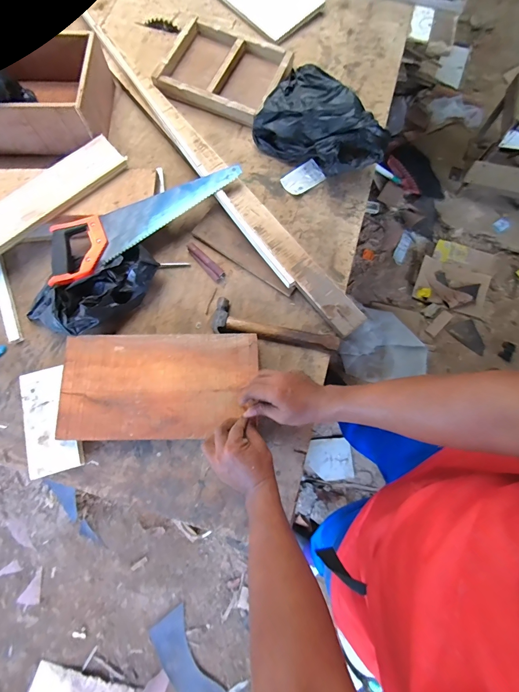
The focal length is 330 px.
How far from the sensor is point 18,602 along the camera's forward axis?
1269 millimetres

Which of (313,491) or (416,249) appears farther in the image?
(416,249)

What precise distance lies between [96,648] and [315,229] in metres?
1.611

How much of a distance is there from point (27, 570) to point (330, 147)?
5.820 ft

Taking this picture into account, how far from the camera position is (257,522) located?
1.429ft

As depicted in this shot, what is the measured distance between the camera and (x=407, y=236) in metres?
1.569

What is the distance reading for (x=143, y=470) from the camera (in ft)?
1.969

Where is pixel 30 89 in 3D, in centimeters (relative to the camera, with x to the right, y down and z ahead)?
(-53.3, -59.6, 76.6)

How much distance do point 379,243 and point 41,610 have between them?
2.052 meters

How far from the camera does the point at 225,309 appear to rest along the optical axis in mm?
667

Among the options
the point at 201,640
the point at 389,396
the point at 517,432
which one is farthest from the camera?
the point at 201,640

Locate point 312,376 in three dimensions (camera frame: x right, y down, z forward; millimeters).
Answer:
(103, 61, 648)

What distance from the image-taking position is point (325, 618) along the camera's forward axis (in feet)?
1.161

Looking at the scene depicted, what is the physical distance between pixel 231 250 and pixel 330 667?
649 mm

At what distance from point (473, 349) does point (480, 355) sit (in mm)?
37

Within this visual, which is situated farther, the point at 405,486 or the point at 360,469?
the point at 360,469

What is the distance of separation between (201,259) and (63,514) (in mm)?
1253

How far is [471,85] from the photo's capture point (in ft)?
5.877

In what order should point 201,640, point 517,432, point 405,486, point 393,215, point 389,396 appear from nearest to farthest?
1. point 517,432
2. point 389,396
3. point 405,486
4. point 201,640
5. point 393,215

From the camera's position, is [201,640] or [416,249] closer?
[201,640]

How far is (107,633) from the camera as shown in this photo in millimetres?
1224

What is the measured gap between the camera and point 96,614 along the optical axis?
1244 mm

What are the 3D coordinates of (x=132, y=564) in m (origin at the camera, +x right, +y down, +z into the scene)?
(-0.488, 0.839, 1.265)
